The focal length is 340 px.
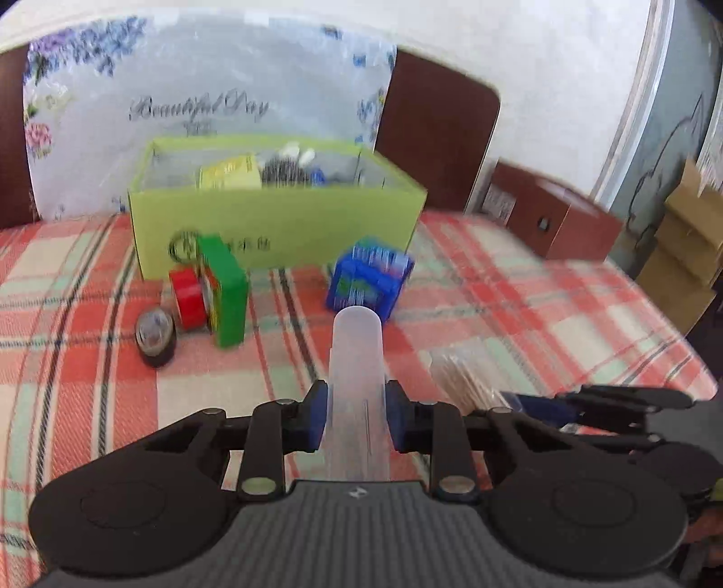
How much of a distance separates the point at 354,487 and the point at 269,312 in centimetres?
22.5

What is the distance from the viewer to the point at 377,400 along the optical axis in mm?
133

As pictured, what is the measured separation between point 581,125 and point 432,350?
69.4cm

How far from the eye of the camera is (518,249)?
1.631 feet

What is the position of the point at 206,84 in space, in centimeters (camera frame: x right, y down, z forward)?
(-17.4, -25.6, 29.7)

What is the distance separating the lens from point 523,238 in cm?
51.8

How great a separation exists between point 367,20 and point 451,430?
1.556 feet

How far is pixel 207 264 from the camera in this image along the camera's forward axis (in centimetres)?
21.0

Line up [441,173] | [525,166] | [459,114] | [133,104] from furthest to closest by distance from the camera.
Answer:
[525,166]
[441,173]
[459,114]
[133,104]

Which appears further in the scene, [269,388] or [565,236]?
[565,236]

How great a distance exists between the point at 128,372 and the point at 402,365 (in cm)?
21.0

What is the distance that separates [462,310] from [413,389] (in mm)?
133

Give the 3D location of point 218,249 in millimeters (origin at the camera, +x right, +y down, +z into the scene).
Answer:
(-97, -40, 220)

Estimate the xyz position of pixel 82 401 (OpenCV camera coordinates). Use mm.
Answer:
(-186, 65, 164)

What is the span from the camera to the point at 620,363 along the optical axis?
346 millimetres

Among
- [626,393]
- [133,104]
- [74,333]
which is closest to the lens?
[626,393]

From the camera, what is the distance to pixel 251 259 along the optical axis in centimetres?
29.4

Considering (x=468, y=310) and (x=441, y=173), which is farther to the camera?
(x=441, y=173)

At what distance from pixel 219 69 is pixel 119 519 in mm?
415

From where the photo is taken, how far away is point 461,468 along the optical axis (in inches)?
2.54

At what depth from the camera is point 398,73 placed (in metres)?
0.37

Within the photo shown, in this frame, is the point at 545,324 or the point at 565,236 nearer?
the point at 545,324

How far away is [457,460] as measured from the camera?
6.8 centimetres
